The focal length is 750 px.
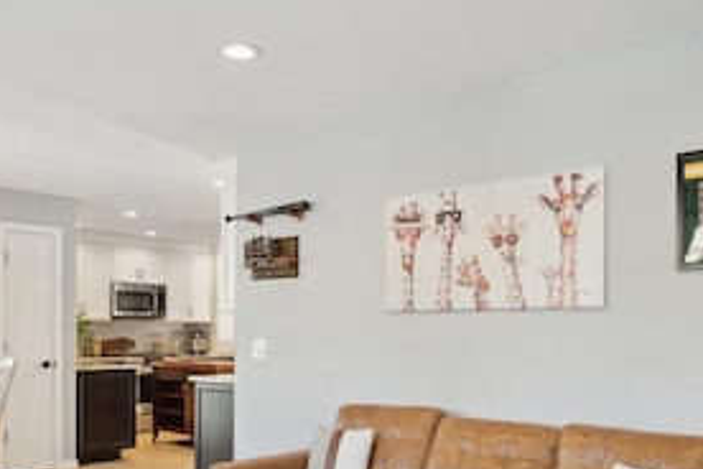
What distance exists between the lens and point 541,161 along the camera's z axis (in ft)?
11.1

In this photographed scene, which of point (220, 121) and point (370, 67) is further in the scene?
point (220, 121)

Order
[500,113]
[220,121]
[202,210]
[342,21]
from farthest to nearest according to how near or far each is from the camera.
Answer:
[202,210], [220,121], [500,113], [342,21]

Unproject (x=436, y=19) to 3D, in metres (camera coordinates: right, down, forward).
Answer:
(0.32, -0.78, 2.93)

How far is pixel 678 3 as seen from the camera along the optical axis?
109 inches

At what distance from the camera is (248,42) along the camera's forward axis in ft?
10.4

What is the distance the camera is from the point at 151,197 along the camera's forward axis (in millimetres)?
6906

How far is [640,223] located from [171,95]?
2.26m

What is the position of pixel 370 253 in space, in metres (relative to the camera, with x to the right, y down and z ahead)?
(0.10, 0.12, 4.00)

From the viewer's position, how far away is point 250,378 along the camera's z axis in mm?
4531

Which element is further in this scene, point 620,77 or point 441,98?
point 441,98

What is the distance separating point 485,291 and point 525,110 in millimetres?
829

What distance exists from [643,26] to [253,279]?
2.59m

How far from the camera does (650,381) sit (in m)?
2.92

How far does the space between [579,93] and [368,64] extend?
912 millimetres

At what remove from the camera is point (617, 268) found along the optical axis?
3073 mm

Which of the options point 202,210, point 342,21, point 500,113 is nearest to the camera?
point 342,21

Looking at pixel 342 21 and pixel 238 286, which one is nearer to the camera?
pixel 342 21

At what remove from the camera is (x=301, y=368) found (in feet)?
14.0

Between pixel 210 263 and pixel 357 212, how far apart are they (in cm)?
656

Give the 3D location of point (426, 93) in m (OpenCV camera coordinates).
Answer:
(0.36, -0.66, 3.74)

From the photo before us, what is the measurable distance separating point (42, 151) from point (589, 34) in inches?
143

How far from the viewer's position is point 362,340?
13.0ft
